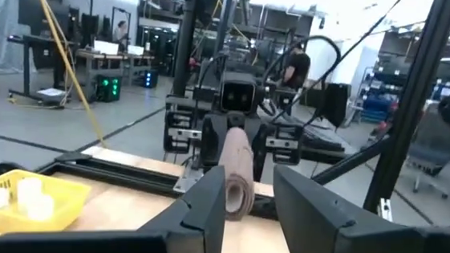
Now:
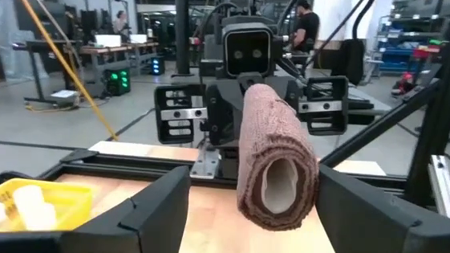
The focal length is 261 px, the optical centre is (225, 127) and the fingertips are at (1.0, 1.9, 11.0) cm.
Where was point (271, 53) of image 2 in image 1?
[254, 100]
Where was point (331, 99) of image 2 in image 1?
[292, 139]
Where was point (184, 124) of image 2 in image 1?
[183, 139]
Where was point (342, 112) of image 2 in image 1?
[297, 150]
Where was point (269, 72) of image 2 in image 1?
[252, 111]
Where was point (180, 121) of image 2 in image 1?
[181, 138]
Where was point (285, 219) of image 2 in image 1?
[233, 215]
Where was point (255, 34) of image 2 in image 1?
[244, 85]
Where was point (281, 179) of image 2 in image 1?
[237, 195]
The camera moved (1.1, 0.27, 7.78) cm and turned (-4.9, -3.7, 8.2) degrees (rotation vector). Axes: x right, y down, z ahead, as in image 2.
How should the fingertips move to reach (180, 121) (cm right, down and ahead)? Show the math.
Same point in image 1: (181, 138)
Lens distortion: small
With the camera's turn undone = (181, 138) rotated by (4.9, 3.7, -8.2) degrees = (199, 121)
Parallax in x = 199 - 180 = 19 px
Pixels from centre = 199 - 225 = -26 px
Depth = (focal length · move right - pixels from centre · move ahead) / parallax = (261 · 1.1 - (-26) · 7.78) / 19 = (287.1 - (-202.28)) / 19 = 489.38 / 19 = 25.8 cm
Right of the camera = (x - centre x) · depth / focal length = (180 - 225) · 25.8 / 261 = -4.4 cm
Down from the camera = (y - centre y) · depth / focal length = (121 - 127) · 25.8 / 261 = -0.6 cm
Offset = (right, down, depth) - fingertips = (-4.4, -0.6, 25.8) - (1.0, 1.9, 11.0) = (-5.4, -2.5, 14.8) cm
Is that point where the fingertips would close? no
